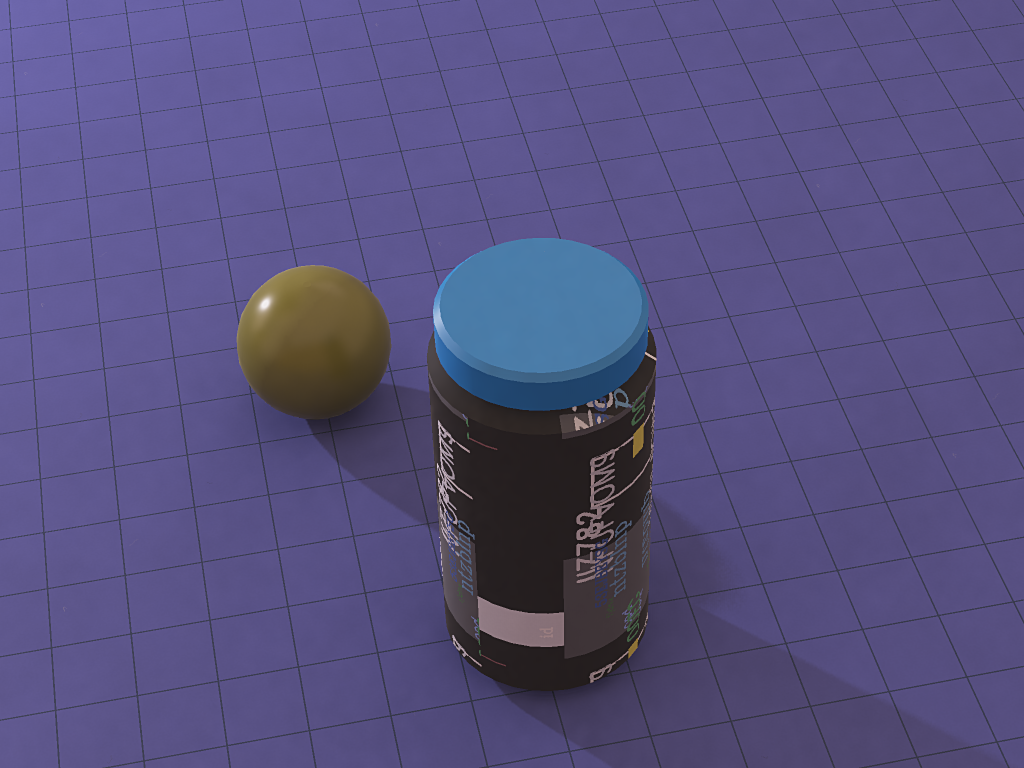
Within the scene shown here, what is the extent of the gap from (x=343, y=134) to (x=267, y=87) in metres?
0.051

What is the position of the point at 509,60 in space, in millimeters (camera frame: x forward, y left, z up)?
(949, 1, 146)

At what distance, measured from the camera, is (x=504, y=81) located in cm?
93.7

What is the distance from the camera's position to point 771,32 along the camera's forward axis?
96.0cm

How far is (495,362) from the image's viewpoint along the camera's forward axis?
0.595 metres

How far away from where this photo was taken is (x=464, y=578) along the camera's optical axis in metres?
0.664

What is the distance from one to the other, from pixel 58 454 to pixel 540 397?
253 millimetres

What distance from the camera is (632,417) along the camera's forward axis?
0.615 meters

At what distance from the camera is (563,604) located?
655 millimetres

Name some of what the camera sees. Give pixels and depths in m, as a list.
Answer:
- jar [543,460]: 0.610 m

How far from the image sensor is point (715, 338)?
32.01 inches

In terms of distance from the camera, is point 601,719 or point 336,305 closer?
point 601,719

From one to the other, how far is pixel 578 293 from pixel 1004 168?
1.096 feet

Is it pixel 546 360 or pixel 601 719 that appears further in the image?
pixel 601 719

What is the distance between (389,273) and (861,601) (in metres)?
0.243

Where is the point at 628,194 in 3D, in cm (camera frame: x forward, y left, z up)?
(87.8, -4.9, 7.9)

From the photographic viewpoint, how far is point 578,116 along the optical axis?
36.12 inches

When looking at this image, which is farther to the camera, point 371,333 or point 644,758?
point 371,333
